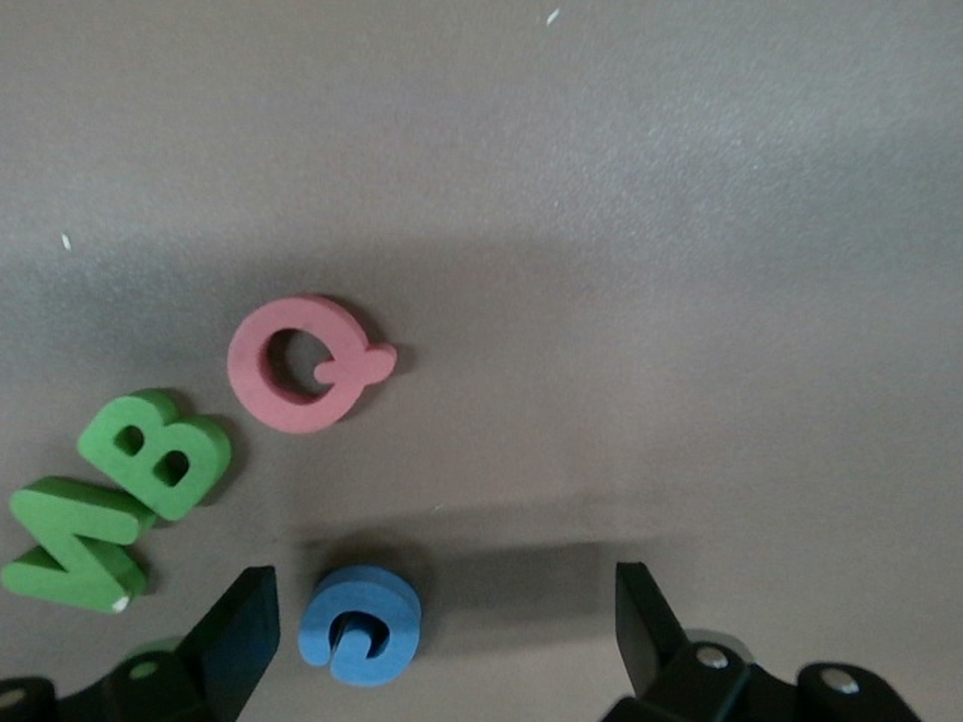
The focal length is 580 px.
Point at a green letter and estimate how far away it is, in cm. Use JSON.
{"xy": [85, 572], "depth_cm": 14.8}
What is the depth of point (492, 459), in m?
0.151
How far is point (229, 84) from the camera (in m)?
0.132
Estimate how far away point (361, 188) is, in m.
0.137
